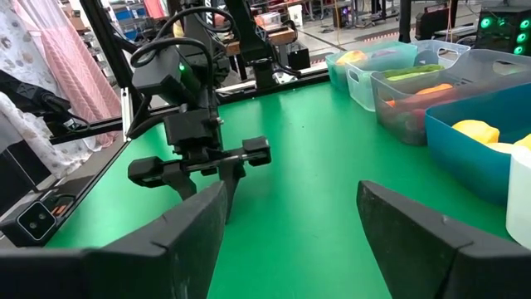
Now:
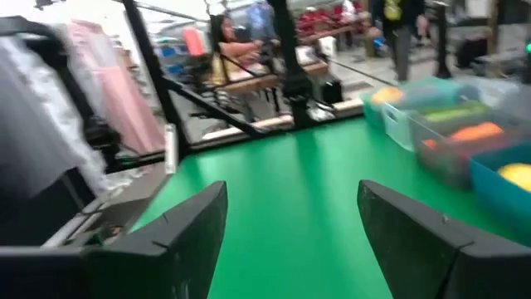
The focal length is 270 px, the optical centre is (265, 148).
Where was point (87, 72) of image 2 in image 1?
[26, 33]
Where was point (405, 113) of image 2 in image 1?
[367, 72]
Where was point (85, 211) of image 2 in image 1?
[39, 188]
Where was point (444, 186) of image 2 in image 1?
[401, 144]
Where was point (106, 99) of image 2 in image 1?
[51, 63]
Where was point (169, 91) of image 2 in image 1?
[122, 52]
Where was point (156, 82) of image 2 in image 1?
[104, 39]
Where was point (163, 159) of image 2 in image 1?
[119, 128]
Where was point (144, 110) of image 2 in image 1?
[98, 77]
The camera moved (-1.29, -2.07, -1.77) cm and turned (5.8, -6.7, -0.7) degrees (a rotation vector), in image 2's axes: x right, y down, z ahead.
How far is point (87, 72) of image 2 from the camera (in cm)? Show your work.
In image 1: (26, 33)
Lens distortion: small
Without the rotation = (26, 33) rotated by (-5.8, 6.7, 0.7) degrees = (85, 70)
Disparity in x = 85 - 87 = -2 px, too small to triangulate
Estimated depth ≈ 325.4 cm
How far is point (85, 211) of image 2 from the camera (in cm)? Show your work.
In image 1: (39, 188)
Lens distortion: small
Without the rotation = (39, 188) rotated by (-5.8, 6.7, 0.7) degrees = (84, 209)
Disparity in y = 209 - 211 = -2 px, too small to triangulate
Estimated depth ≈ 300.9 cm
